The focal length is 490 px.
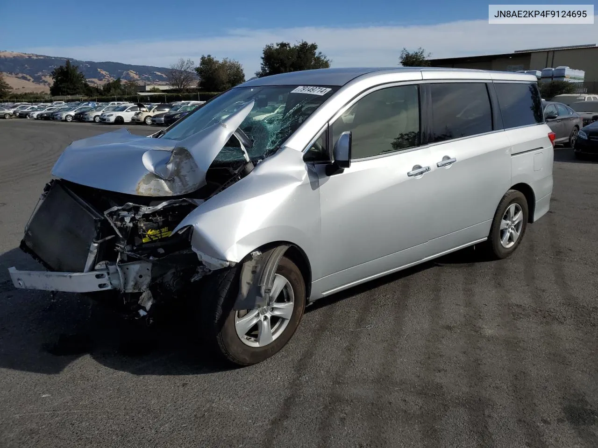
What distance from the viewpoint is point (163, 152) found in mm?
3459

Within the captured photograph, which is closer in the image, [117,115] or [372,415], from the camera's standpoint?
[372,415]

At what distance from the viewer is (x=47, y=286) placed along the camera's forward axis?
3248 mm

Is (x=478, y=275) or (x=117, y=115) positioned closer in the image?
(x=478, y=275)

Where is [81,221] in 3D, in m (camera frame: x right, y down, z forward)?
(-1.50, -0.01, 3.39)

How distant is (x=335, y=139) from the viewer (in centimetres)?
365

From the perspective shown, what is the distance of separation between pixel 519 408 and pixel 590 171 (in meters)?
10.4

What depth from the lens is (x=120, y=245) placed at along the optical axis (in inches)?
123

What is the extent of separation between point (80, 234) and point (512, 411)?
2969 mm

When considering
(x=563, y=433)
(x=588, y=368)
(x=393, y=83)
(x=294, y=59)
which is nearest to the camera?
(x=563, y=433)

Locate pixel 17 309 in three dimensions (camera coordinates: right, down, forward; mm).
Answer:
(-2445, 739, 4262)

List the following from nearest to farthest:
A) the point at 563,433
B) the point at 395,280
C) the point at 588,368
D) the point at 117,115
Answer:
the point at 563,433 < the point at 588,368 < the point at 395,280 < the point at 117,115

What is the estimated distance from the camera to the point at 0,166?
43.8 ft

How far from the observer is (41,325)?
397cm

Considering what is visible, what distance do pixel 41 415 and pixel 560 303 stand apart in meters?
4.16

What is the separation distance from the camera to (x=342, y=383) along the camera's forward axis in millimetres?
3186

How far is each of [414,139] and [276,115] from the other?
120 cm

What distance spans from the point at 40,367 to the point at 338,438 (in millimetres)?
2131

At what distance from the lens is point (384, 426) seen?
2.78 m

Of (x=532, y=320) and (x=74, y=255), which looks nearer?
(x=74, y=255)

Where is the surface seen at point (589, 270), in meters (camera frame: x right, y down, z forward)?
(3.04, 0.49, 5.15)

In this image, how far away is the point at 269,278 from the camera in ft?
10.3

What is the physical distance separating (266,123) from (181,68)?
7855 cm
